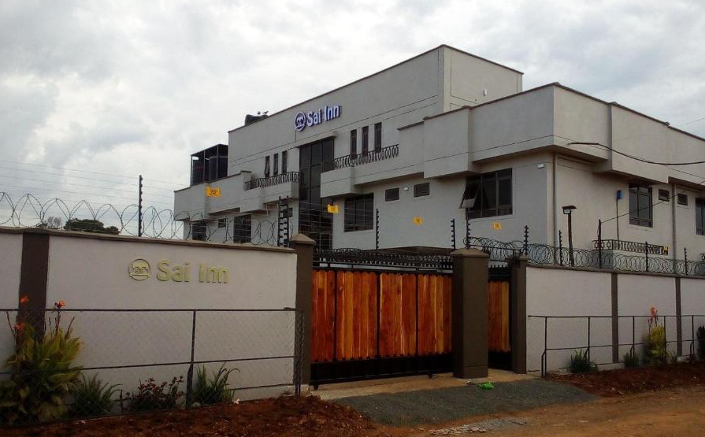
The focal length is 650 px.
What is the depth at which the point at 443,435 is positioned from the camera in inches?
416

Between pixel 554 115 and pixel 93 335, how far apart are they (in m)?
18.5

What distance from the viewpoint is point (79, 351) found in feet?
32.4

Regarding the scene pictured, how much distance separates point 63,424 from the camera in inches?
358

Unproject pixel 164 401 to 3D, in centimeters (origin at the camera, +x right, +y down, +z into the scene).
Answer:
(-298, 289, 1044)

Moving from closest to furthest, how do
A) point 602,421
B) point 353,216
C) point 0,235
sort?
point 0,235 < point 602,421 < point 353,216

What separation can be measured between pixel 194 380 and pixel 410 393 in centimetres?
435

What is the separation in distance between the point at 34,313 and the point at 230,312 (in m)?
3.26

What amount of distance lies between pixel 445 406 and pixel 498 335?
5164mm

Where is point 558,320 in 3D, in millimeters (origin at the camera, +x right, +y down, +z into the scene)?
(5684, 2796, 17934)

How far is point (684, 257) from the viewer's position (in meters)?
29.0

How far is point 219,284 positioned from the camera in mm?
11739

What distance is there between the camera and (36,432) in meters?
8.73

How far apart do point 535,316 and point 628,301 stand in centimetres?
514

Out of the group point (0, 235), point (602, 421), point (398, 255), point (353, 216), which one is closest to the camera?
point (0, 235)

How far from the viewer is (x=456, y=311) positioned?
15.6m

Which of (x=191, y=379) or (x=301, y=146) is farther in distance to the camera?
(x=301, y=146)

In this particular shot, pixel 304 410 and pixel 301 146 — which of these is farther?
pixel 301 146

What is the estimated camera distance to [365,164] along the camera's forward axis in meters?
32.5

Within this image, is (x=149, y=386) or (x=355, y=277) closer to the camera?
(x=149, y=386)

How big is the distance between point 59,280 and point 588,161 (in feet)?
70.5

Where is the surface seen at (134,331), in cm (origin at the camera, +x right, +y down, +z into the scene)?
(-351, 181, 1059)

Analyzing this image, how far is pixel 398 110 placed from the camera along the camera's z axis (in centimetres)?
3191
